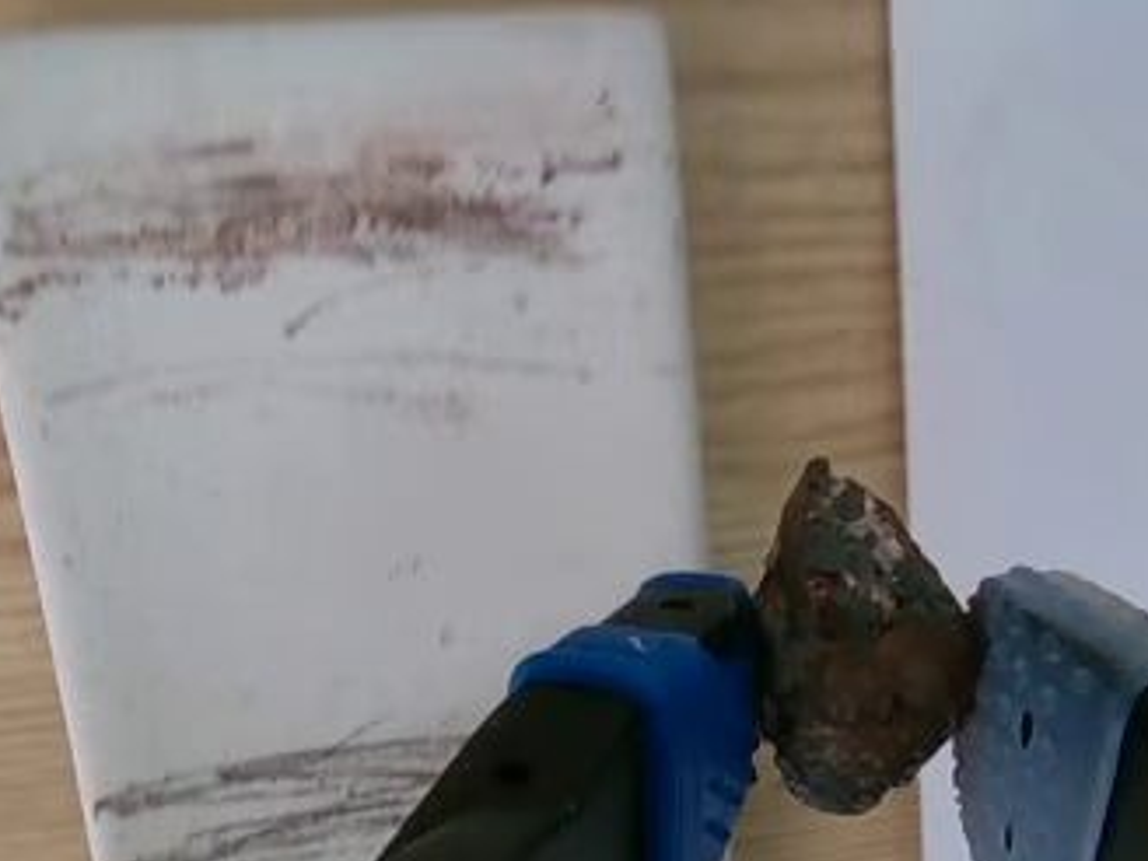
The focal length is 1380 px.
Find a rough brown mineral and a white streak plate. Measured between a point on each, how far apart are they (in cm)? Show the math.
Rough brown mineral: pixel (855, 652), depth ≈ 12.8 cm
White streak plate: pixel (323, 470), depth ≈ 11.9 cm
Offset across the image ≈ 4.9 cm
Depth offset = 12.8 − 11.9 = 0.9 cm
Straight-line distance = √(offset across the image² + depth offset²) = √(4.9² + 0.9²) = 5.0 cm
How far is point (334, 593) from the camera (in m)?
0.122
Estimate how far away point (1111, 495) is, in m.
0.148
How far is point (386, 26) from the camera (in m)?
0.112
